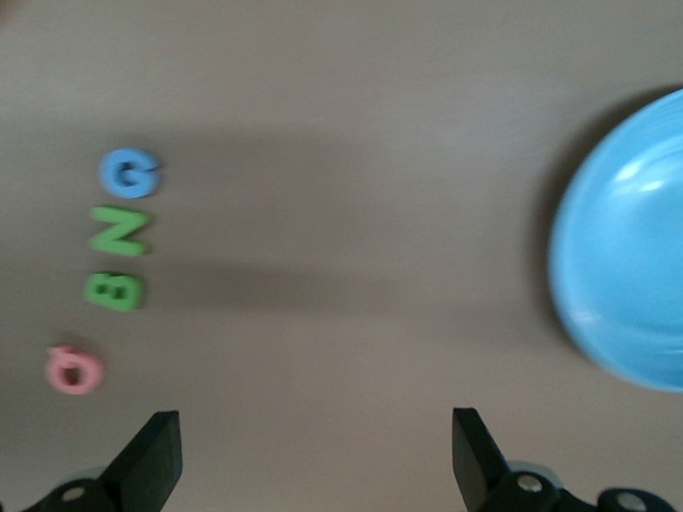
### From where this photo was taken, how far away is the blue plate seen at (655, 248)? Roughly is fine.
It's about 298 mm away.

### From where this photo was taken, how far away is pixel (568, 76)? Roughly is fine.
I'd say 279 mm.

### Find the distance between pixel (37, 205) and the camera. Roughly is fine.
Roughly 304 mm from the viewpoint.

### I'm wondering how far pixel (568, 76) is from the blue plate seen at (655, 248). Roughly is fine.
Straight line: 126 mm.

